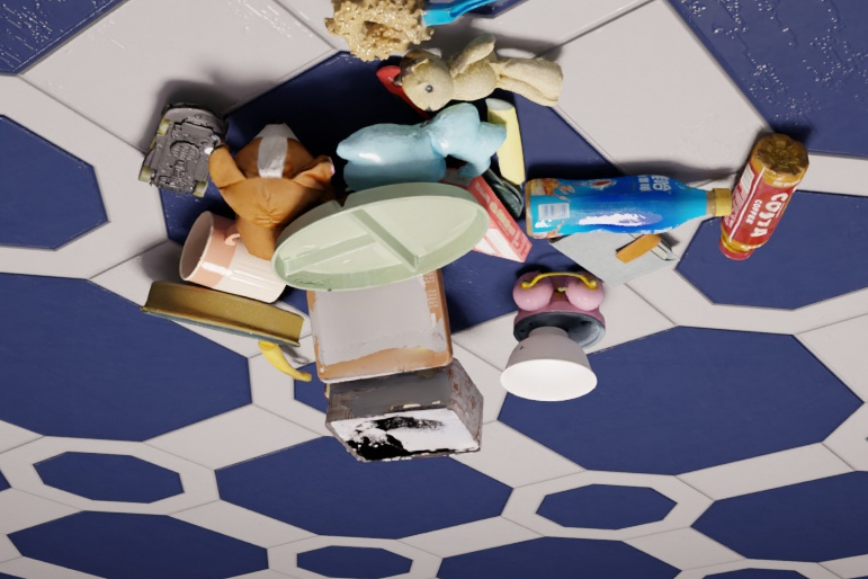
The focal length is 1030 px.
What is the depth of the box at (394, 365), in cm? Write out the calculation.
Opposite edges: (319, 377), (450, 359)
Actual size ≈ 18.3 cm
Apparent size = √((450 - 319)² + (377 - 359)²) = 132 px
Depth = focal length × actual size / apparent size = 1030 × 18.3 / 132 = 142.8 cm
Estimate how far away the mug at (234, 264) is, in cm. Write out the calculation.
Opposite edges: (180, 255), (285, 285)
Actual size ≈ 12.5 cm
Apparent size = √((285 - 180)² + (285 - 255)²) = 109 px
Depth = focal length × actual size / apparent size = 1030 × 12.5 / 109 = 118.1 cm
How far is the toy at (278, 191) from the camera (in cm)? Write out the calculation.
Opposite edges: (242, 242), (328, 156)
Actual size ≈ 12.4 cm
Apparent size = √((328 - 242)² + (242 - 156)²) = 122 px
Depth = focal length × actual size / apparent size = 1030 × 12.4 / 122 = 104.7 cm
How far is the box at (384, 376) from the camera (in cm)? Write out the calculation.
Opposite edges: (383, 286), (411, 457)
Actual size ≈ 21.8 cm
Apparent size = √((411 - 383)² + (457 - 286)²) = 173 px
Depth = focal length × actual size / apparent size = 1030 × 21.8 / 173 = 129.8 cm
